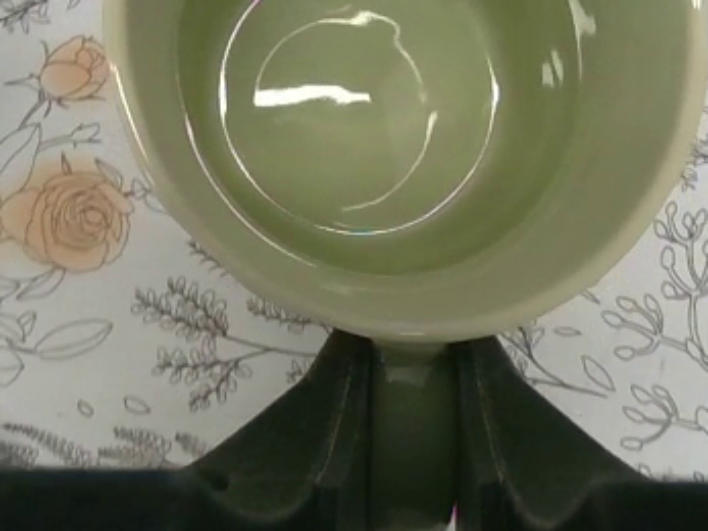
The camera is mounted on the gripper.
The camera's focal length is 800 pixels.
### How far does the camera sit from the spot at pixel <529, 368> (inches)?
8.0 inches

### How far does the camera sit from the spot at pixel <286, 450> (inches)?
3.4 inches

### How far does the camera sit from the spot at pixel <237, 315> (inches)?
8.3 inches

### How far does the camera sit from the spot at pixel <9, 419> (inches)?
8.5 inches

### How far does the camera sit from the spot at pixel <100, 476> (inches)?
1.4 inches

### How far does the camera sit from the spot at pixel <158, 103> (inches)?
4.6 inches

